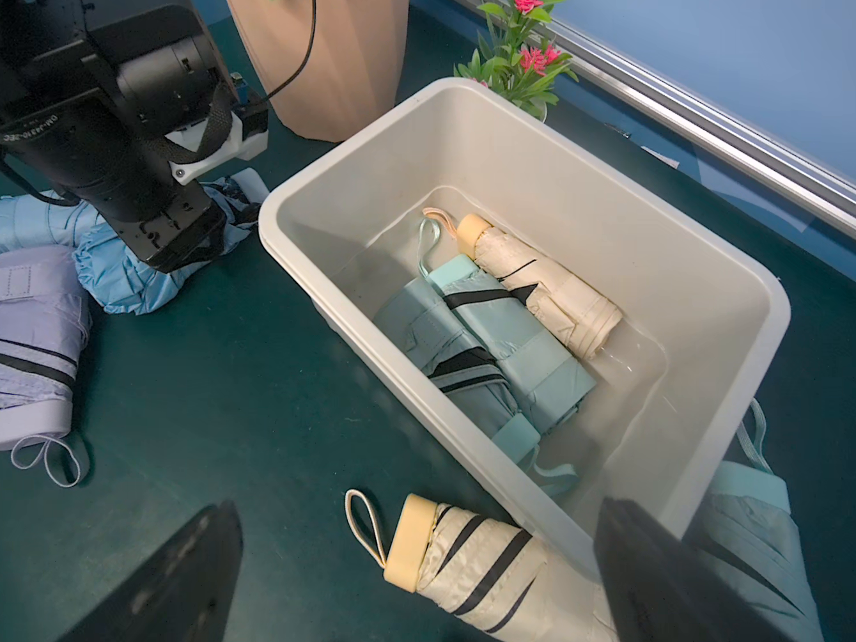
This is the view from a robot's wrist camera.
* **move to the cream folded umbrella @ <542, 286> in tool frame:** right 11.3 cm; down 7.4 cm; forward 27.9 cm
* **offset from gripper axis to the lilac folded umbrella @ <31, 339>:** left 32.0 cm; down 10.3 cm
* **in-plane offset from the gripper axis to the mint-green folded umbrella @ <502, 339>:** right 7.5 cm; down 10.5 cm
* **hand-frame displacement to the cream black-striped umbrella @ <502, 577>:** right 6.1 cm; down 19.9 cm; forward 11.7 cm
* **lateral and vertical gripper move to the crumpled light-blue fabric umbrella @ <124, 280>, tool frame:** left 25.0 cm; down 6.7 cm
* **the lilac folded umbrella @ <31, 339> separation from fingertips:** 41.3 cm
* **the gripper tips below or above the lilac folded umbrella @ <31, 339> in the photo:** below
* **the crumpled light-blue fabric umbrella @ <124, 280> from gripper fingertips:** 37.7 cm
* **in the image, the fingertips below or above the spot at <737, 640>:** above
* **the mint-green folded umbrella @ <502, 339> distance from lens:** 36.3 cm
